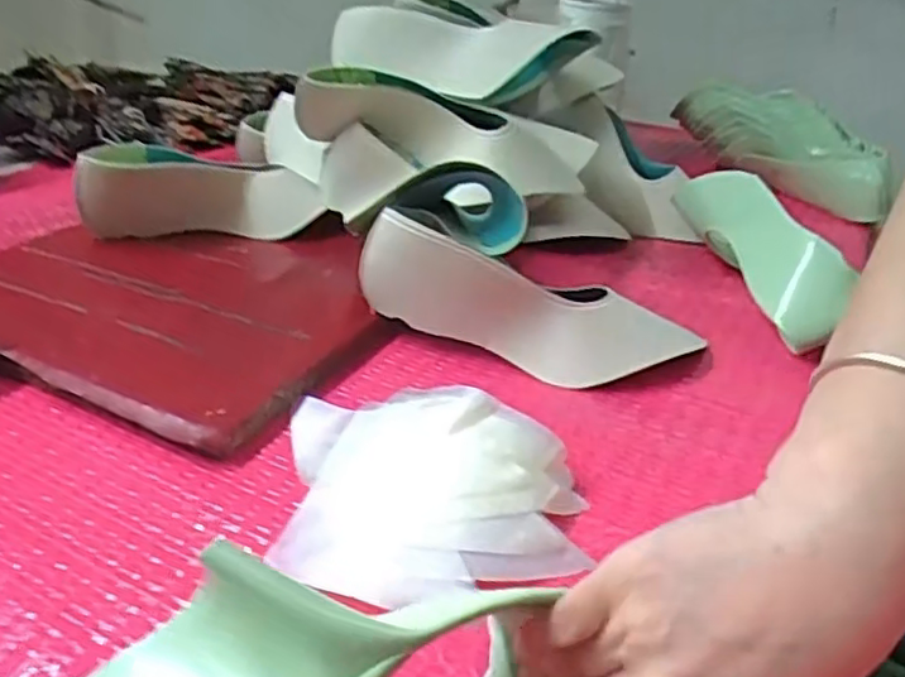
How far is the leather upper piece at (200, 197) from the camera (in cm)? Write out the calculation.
Edges: (74, 192), (322, 194)
Real size ~ 20.9 cm
Size in the image = sqrt((322 - 74)**2 + (194 - 192)**2) = 248 px
Focal length ~ 780 px
Depth = focal length * real size / size in the image = 780 * 20.9 / 248 = 65.7 cm
